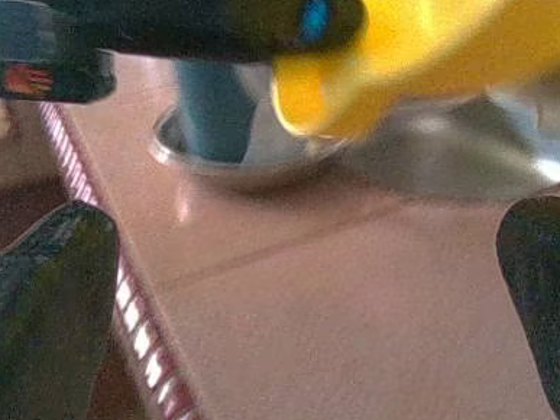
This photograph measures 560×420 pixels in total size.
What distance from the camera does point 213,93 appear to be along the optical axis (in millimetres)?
313

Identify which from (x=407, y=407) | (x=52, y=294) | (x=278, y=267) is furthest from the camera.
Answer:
(x=278, y=267)

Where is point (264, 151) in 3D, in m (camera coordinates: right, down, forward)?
(-0.010, -0.034, 0.332)

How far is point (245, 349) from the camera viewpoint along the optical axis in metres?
0.246

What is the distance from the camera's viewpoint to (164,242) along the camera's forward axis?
315mm

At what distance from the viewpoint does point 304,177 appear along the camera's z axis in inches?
13.80

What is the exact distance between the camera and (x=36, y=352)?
0.066m

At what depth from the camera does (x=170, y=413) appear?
0.725ft

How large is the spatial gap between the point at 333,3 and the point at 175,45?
49 millimetres

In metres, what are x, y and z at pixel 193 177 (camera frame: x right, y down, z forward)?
(-0.055, -0.021, 0.367)

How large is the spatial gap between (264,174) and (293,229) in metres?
0.039

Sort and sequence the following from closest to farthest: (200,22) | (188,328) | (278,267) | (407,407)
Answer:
1. (200,22)
2. (407,407)
3. (188,328)
4. (278,267)

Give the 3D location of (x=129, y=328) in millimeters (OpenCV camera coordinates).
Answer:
(-68, 53, 264)

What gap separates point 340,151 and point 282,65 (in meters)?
0.173

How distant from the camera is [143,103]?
0.496m

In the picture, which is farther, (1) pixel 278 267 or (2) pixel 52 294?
(1) pixel 278 267

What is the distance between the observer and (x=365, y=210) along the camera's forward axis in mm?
329

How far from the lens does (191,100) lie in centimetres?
32.4

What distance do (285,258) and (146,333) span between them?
78 mm

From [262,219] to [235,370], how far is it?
0.109m

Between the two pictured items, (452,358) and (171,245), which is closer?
(452,358)

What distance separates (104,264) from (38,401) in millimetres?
28
